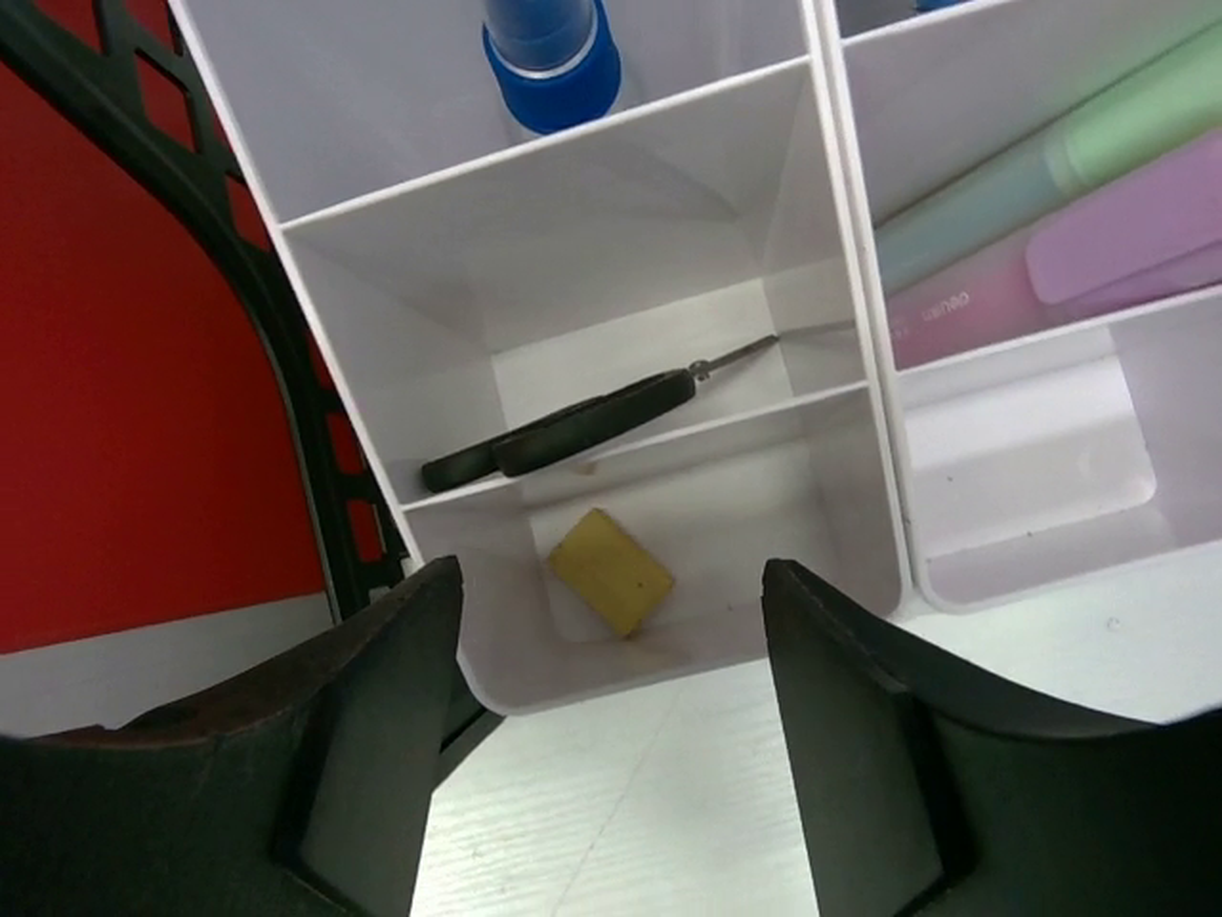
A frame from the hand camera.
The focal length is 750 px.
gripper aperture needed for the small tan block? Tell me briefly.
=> Probably around 22 mm.
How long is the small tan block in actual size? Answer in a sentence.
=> It's 33 mm long.
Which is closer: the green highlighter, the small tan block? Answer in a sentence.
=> That's the green highlighter.
